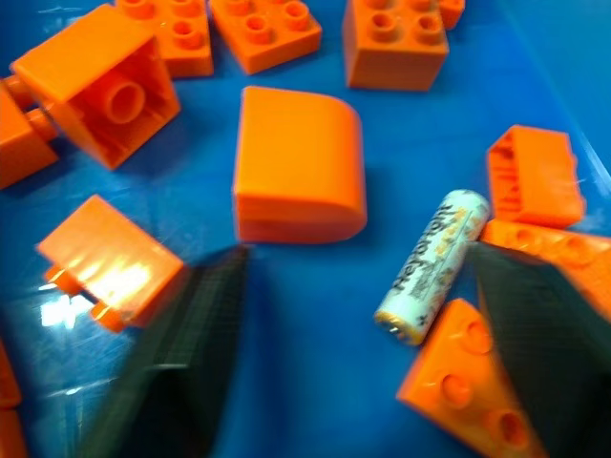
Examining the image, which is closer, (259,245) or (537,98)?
(259,245)

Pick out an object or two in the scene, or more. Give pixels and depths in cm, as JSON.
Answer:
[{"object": "orange wedge block", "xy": [468, 395], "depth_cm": 9.1}, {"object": "rounded orange block", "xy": [298, 165], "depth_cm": 9.1}, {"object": "battery", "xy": [431, 266], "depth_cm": 10.2}]

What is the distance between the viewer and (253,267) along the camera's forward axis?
10.7cm

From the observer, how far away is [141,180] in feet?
0.372

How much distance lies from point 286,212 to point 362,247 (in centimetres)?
3.0

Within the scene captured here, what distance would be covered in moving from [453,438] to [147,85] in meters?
0.129

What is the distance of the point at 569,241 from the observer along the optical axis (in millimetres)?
111

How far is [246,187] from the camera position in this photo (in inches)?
3.44

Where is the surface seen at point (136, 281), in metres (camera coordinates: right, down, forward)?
(-0.039, 0.012, 0.088)

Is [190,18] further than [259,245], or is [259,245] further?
[190,18]

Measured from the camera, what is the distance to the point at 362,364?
3.87 inches

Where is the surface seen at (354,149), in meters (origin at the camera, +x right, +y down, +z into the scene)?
(0.014, -0.021, 0.098)

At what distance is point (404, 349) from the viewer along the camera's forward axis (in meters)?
0.102

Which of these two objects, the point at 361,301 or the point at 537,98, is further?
the point at 537,98

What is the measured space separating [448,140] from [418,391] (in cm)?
8.7

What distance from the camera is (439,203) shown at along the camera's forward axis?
12.3 cm

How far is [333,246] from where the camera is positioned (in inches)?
4.37

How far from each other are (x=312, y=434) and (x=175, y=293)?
5.1cm
